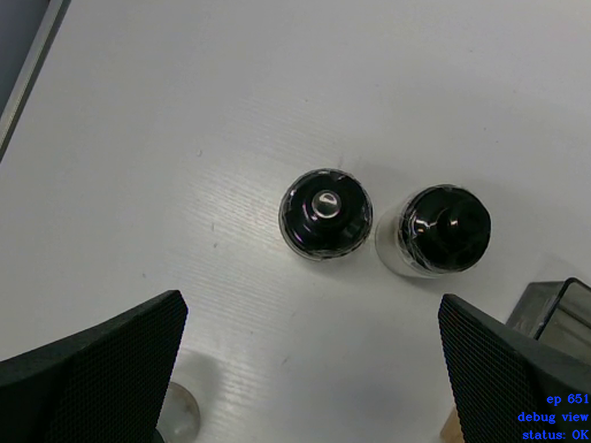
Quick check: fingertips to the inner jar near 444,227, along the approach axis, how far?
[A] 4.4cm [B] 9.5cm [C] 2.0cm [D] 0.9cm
B
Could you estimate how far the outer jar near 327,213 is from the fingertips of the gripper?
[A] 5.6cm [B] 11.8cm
B
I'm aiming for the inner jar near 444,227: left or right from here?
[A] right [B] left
A
